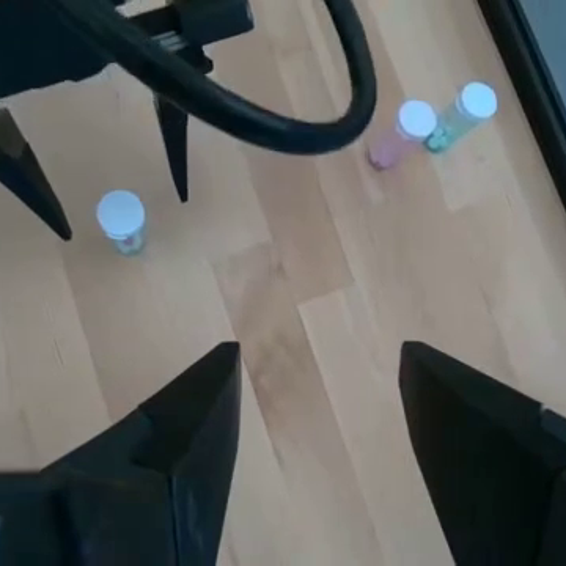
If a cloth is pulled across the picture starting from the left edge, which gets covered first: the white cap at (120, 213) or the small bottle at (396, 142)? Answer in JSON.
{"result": "the white cap"}
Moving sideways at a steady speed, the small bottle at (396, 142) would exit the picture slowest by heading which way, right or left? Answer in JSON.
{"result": "left"}
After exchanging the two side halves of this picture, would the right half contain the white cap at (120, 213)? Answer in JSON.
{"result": "yes"}
